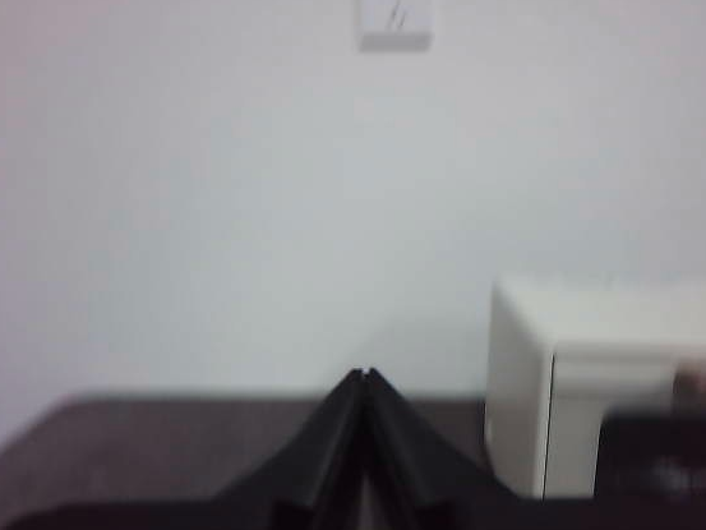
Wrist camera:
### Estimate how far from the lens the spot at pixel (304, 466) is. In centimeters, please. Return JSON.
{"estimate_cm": 8.7}

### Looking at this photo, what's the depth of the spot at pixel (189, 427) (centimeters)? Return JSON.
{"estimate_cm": 68.2}

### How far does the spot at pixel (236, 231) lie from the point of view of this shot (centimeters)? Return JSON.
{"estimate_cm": 73.1}

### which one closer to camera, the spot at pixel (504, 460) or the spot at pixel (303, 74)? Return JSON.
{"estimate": "spot at pixel (504, 460)"}

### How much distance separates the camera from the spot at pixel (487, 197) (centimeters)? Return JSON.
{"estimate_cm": 71.9}

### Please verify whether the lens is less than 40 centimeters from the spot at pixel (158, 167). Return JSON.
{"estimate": false}

